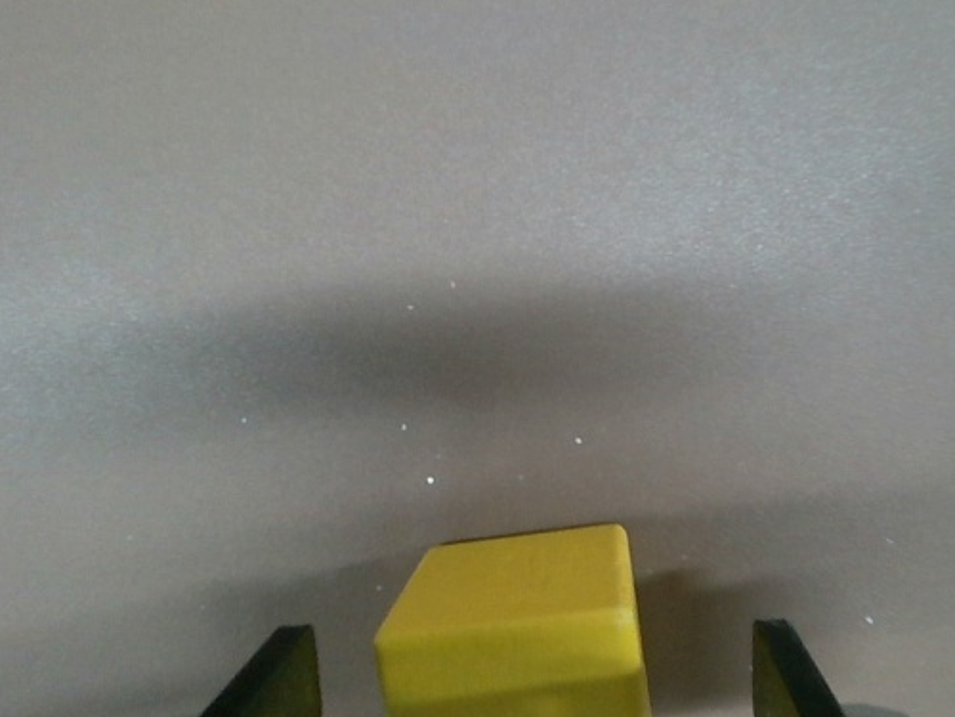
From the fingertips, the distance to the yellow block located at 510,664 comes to 2.9 cm.
